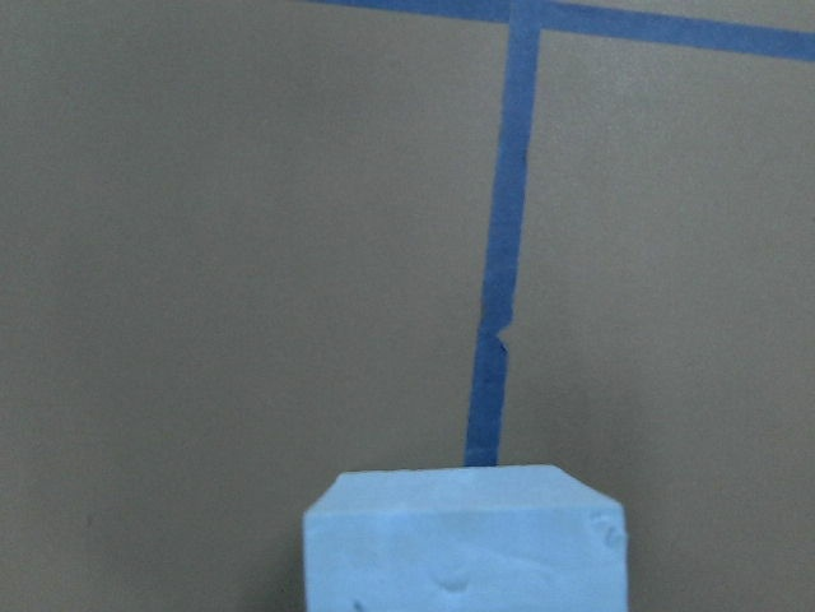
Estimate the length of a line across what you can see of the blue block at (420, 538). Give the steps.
True size: about 5.8 cm
Edge pixels: (304, 538), (625, 538)
Apparent size = 625 - 304 = 321 px
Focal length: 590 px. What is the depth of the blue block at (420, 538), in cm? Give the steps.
Distance = focal length * true size / apparent size = 590 * 5.8 / 321 = 10.7 cm
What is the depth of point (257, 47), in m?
0.18
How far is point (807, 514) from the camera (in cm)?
17.0
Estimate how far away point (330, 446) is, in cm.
16.9
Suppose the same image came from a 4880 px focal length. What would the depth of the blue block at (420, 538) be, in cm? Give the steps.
Distance = focal length * true size / apparent size = 4880 * 5.8 / 321 = 88.2 cm
